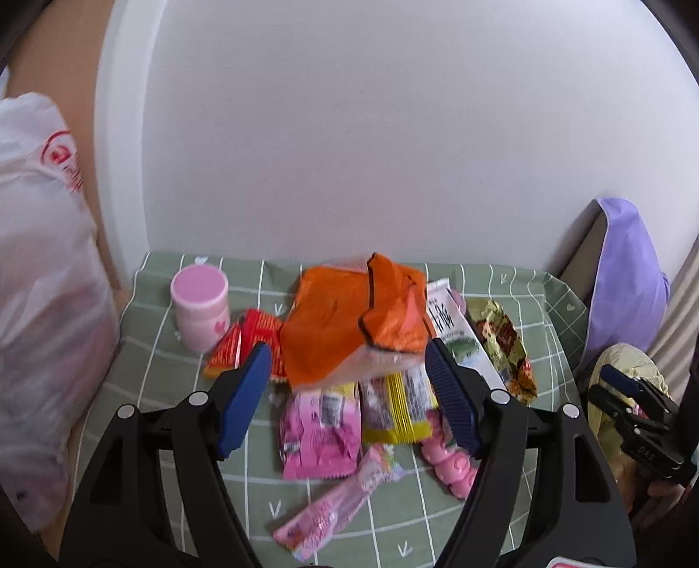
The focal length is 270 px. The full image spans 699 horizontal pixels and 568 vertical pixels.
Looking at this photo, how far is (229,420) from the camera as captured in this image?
0.068m

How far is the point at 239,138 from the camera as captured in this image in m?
0.197

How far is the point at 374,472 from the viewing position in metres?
0.164

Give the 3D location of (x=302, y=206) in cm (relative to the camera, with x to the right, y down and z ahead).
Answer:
(-4.2, -7.2, 25.3)

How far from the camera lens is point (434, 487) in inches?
7.02

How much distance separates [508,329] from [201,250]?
361 millimetres

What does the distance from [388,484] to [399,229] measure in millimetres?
252

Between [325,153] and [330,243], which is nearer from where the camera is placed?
[325,153]

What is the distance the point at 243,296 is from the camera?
0.272 metres

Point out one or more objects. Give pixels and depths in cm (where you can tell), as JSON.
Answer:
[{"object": "pink lidded cup", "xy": [201, 306], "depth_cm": 18.1}, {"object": "green checked bedsheet", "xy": [393, 524]}, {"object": "orange torn bag", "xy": [349, 323]}, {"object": "pink crinkled wrapper", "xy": [321, 430], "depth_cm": 17.7}]

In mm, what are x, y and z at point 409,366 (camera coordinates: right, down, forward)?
(46, 63, 185)

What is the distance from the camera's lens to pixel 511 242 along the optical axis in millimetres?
312

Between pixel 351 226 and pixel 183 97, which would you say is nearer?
pixel 183 97

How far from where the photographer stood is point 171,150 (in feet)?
0.618

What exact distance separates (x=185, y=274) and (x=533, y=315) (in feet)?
1.361

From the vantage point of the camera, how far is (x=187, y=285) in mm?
186

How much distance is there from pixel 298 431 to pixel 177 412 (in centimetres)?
13.1

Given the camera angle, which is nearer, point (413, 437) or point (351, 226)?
point (413, 437)
